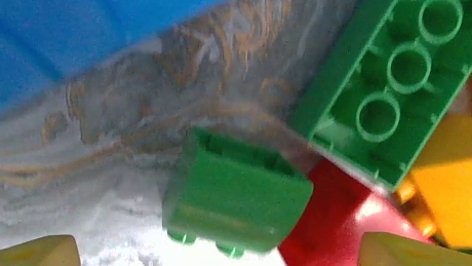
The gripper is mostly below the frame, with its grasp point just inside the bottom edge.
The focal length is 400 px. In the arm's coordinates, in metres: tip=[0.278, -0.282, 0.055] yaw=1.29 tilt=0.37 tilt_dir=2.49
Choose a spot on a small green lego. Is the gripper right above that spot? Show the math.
Small green lego: at (234, 191)
Where the gripper would land: (209, 233)
Error right in the picture ≈ 0.006 m
Error up in the picture ≈ 0.012 m
Picture right, in the arm's axes = (cos(yaw), sin(yaw)) = (cos(1.29), sin(1.29)) = (0.277, 0.961)
Picture up, in the arm's axes = (-sin(yaw), cos(yaw)) = (-0.961, 0.277)
Move = error right × picture right + error up × picture up = 0.006 × (0.277, 0.961) + 0.012 × (-0.961, 0.277) = (-0.010, 0.009) m
Target = tip + move = (0.278, -0.282) + (-0.010, 0.009) = (0.268, -0.273) m
Length of the move = √((-0.010)² + 0.009²) = 0.013 m
Lined up (within 0.02 m)? 0.013 < 0.02, so yes
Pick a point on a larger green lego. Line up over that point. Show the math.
Larger green lego: at (401, 70)
Where the gripper would land: (209, 233)
Error right in the picture ≈ 0.057 m
Error up in the picture ≈ 0.043 m
Picture right, in the arm's axes = (cos(yaw), sin(yaw)) = (cos(1.29), sin(1.29)) = (0.277, 0.961)
Picture up, in the arm's axes = (-sin(yaw), cos(yaw)) = (-0.961, 0.277)
Move = error right × picture right + error up × picture up = 0.057 × (0.277, 0.961) + 0.043 × (-0.961, 0.277) = (-0.026, 0.067) m
Target = tip + move = (0.278, -0.282) + (-0.026, 0.067) = (0.252, -0.215) m
Length of the move = √((-0.026)² + 0.067²) = 0.072 m
Lined up to begin with (within 0.02 m)? 0.072 ≥ 0.02, so no
